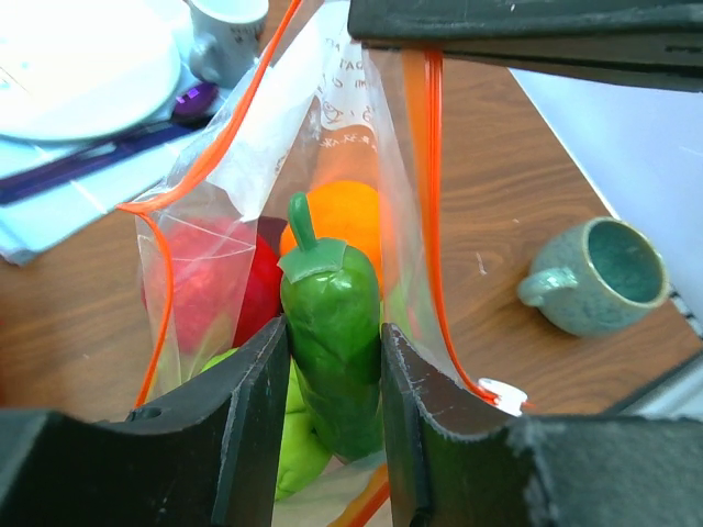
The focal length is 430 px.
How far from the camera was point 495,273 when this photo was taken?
0.437m

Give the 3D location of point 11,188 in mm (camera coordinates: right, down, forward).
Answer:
(-272, -62, 332)

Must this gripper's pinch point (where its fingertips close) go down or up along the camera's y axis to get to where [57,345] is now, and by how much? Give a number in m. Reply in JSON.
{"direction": "down", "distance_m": 0.030}

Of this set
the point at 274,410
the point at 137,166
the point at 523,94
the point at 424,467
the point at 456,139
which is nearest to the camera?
the point at 424,467

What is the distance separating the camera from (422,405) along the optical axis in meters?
0.081

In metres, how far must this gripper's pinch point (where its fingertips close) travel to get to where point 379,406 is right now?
0.031

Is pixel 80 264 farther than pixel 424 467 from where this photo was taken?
Yes

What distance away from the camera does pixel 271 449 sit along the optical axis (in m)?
0.113

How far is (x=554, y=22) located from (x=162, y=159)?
1.231 feet

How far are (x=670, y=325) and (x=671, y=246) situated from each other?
4.84 inches

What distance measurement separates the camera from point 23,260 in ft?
1.024

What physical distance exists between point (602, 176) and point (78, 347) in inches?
25.20

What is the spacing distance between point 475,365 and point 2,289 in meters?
0.375

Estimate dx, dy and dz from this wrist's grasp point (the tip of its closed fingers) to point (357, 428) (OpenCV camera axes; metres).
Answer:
(0.008, 0.034, 0.006)

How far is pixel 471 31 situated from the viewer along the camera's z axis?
0.092m

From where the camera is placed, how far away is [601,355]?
0.430 m

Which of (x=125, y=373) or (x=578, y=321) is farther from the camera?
(x=578, y=321)

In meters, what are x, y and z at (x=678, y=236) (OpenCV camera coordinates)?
(0.403, -0.038, 0.534)

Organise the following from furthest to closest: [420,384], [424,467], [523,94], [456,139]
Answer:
[523,94] > [456,139] > [420,384] > [424,467]

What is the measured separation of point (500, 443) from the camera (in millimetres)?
39

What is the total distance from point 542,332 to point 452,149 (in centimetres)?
22.9

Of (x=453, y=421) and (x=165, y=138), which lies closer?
(x=453, y=421)

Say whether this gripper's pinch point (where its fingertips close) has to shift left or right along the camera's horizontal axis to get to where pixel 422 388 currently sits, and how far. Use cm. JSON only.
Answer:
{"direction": "right", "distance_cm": 2.2}

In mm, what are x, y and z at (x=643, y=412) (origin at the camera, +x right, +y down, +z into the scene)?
(276, 141, 411)

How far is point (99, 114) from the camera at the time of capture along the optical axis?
37.9 cm

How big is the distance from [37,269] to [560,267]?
1.393 feet

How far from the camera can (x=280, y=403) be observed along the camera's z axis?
0.126 metres
